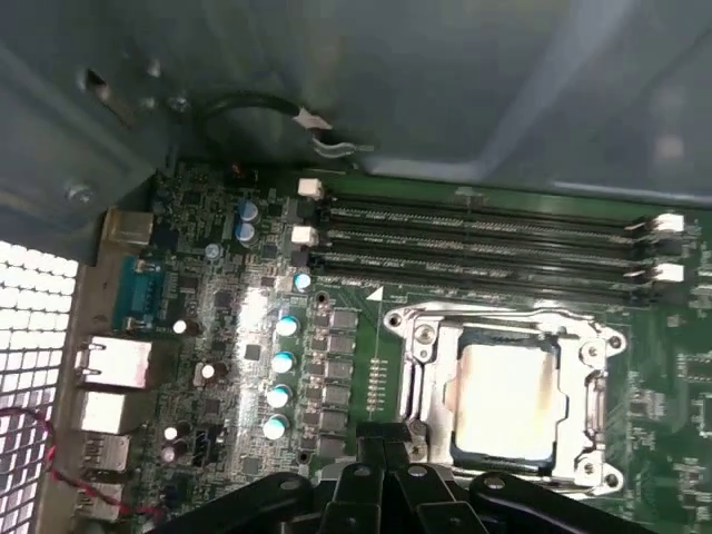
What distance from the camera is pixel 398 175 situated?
20.0 centimetres

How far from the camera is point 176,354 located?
18.8cm

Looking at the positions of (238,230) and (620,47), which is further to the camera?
(238,230)

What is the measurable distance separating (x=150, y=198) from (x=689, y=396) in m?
0.250

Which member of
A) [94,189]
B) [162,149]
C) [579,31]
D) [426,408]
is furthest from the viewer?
[426,408]

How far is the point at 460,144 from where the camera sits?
170 mm

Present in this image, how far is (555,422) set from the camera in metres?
0.177

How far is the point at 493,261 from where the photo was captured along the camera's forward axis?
0.192m

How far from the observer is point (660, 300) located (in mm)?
191

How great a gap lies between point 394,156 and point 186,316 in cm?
11.4

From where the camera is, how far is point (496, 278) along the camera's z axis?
191 mm

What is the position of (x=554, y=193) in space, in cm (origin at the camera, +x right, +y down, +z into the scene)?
(8.9, -3.6, 19.7)

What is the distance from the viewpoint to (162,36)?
117 millimetres

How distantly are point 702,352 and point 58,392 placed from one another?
0.256 m

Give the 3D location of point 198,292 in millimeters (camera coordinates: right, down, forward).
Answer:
(-69, 9, 194)

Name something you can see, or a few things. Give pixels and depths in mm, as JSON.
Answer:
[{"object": "cpu", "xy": [501, 398], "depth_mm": 178}, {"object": "socket", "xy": [417, 350], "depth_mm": 186}]

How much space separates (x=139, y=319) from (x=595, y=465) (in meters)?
0.199

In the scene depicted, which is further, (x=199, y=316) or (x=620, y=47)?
(x=199, y=316)
